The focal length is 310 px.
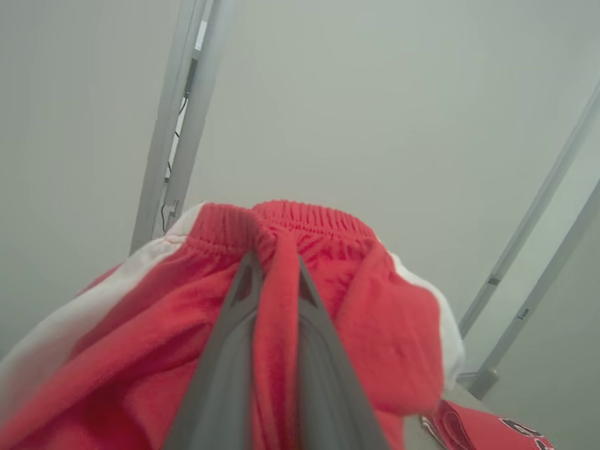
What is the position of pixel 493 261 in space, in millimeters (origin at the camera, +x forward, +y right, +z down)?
(976, 592, 113)

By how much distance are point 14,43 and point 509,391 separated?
1.332 meters

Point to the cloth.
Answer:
(372, 312)

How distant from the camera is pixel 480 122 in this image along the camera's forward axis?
2.491 feet

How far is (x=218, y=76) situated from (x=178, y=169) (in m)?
0.167

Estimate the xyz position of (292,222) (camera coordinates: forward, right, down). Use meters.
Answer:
(0.114, -0.003, -0.001)

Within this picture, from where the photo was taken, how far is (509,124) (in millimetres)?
799

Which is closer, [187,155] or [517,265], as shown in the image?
[187,155]

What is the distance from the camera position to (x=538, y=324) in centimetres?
88.2

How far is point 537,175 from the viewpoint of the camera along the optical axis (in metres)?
0.913

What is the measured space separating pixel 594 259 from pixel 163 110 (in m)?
1.074

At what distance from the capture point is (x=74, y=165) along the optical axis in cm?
45.2

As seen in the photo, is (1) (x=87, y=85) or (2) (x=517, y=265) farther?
(2) (x=517, y=265)

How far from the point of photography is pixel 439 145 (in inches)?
29.00

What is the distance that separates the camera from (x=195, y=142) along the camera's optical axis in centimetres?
52.5

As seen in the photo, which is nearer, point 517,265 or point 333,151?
point 333,151

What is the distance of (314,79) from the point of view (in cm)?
57.2

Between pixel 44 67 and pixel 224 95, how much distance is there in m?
0.255
